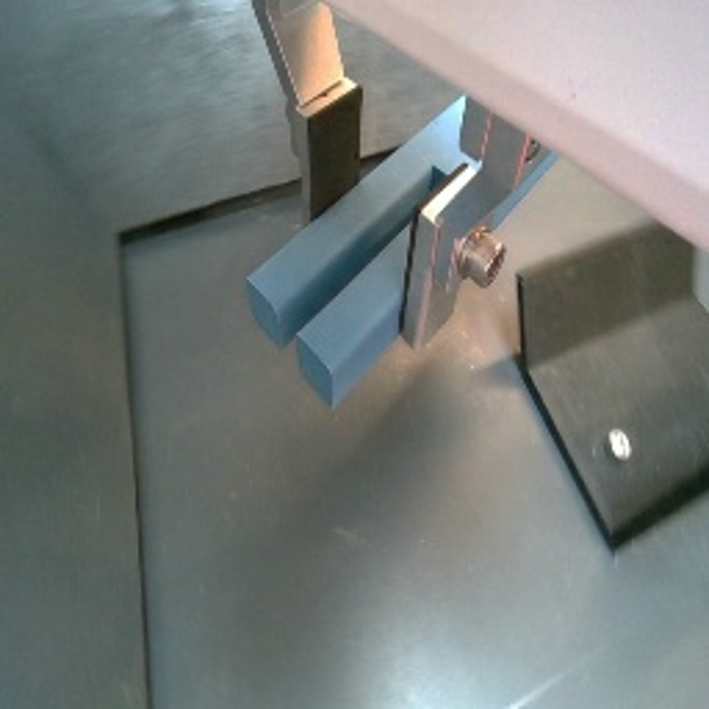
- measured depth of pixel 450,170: 0.167 metres
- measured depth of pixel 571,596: 0.194 metres
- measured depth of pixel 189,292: 0.261 metres
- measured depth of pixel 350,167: 0.155 metres
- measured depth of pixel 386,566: 0.199 metres
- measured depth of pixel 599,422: 0.223 metres
